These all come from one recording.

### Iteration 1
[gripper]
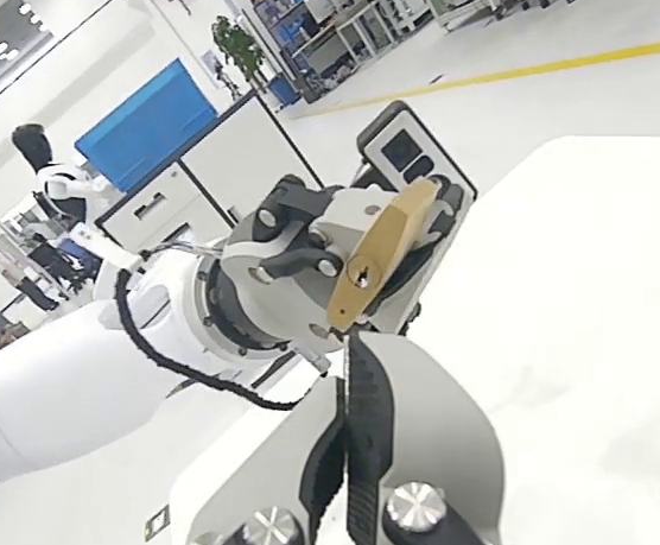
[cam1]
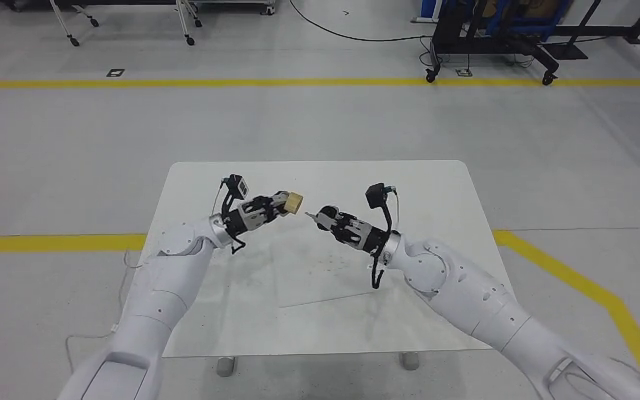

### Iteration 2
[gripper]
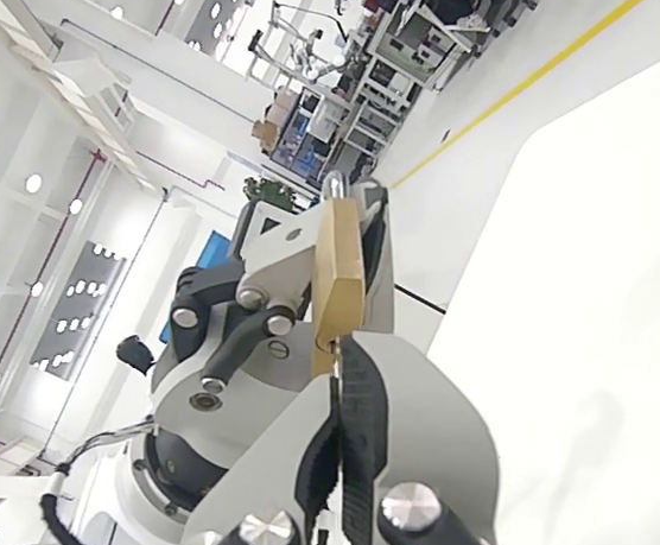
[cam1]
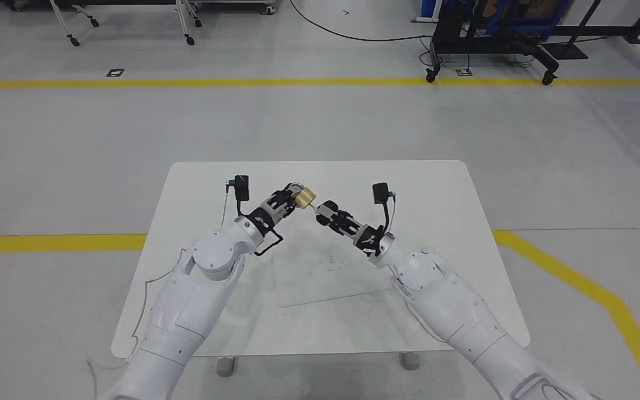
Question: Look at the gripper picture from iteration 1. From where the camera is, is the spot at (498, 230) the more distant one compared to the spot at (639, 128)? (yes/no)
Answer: No

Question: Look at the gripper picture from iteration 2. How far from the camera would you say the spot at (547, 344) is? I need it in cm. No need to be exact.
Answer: 45 cm

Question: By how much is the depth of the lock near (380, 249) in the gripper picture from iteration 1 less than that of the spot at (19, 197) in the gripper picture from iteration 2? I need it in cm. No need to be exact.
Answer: 606 cm

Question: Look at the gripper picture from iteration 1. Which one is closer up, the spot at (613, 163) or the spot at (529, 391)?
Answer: The spot at (529, 391)

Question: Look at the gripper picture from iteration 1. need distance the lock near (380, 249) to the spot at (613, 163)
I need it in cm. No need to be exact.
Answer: 42 cm

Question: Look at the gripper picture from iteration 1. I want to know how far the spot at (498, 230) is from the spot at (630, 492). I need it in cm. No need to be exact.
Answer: 33 cm

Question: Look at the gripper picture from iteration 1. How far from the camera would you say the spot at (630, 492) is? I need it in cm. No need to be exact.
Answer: 28 cm

